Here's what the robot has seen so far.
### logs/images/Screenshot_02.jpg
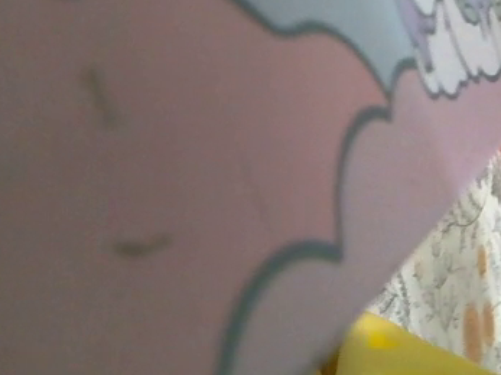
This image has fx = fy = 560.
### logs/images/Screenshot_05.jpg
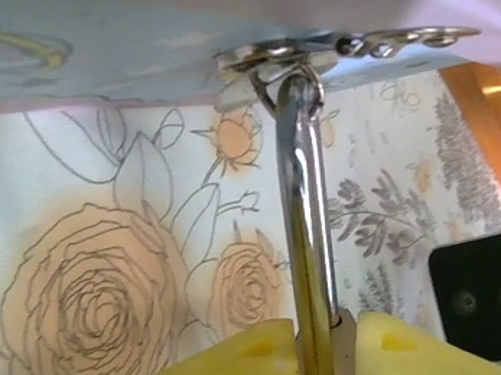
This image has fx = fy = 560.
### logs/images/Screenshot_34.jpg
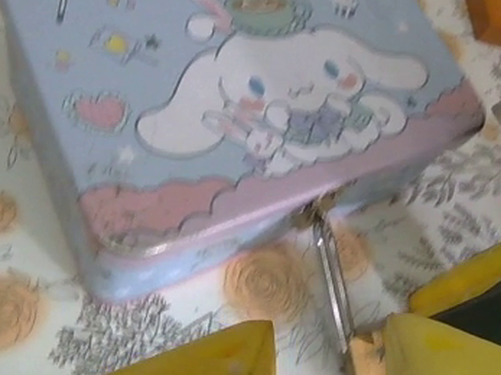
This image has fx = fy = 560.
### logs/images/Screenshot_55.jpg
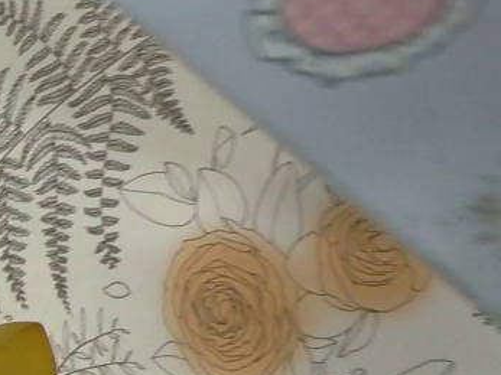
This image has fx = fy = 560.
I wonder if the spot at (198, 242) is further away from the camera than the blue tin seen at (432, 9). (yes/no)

Yes

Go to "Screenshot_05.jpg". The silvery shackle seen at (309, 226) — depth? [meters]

0.075

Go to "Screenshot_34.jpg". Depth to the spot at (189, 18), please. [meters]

0.213

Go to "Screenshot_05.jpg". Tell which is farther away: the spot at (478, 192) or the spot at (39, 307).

spot at (478, 192)

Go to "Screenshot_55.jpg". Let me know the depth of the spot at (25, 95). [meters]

0.177

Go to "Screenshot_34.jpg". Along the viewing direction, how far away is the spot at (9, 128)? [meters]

0.257

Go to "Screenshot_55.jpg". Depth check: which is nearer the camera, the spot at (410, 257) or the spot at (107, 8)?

spot at (410, 257)

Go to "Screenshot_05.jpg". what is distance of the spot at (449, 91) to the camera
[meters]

0.308

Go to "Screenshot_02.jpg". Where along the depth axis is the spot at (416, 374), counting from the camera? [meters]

0.072

